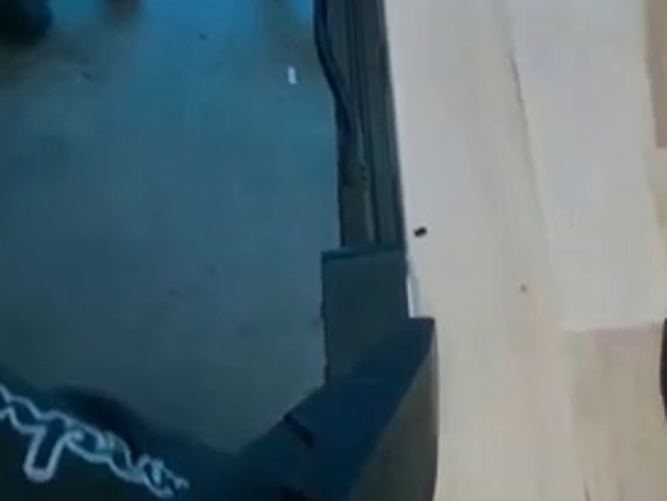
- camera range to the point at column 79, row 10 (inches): 50.8
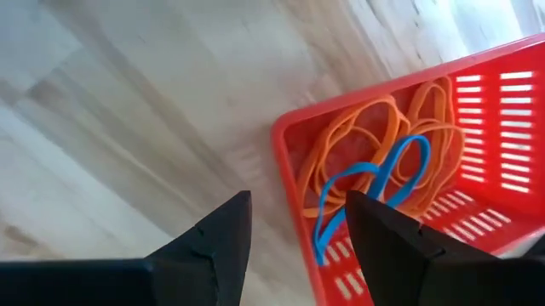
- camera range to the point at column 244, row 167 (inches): 6.4
